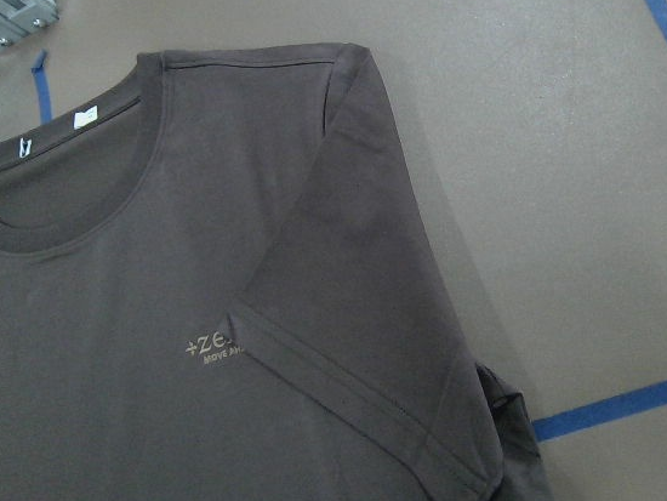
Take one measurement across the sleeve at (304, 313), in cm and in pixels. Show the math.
Real size ≈ 12.8 cm
Opposite edges: (229, 338), (436, 270)
Size in pixels = √((436 - 229)² + (338 - 270)²) = 218 px
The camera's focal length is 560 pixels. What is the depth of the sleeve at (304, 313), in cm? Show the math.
Distance from the camera = focal length × real size / size in pixels = 560 × 12.8 / 218 = 32.9 cm
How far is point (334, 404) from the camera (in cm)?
30.3
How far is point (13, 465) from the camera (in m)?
0.35
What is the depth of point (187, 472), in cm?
31.8
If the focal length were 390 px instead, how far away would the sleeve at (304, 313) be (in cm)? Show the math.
Distance from the camera = focal length × real size / size in pixels = 390 × 12.8 / 218 = 22.9 cm
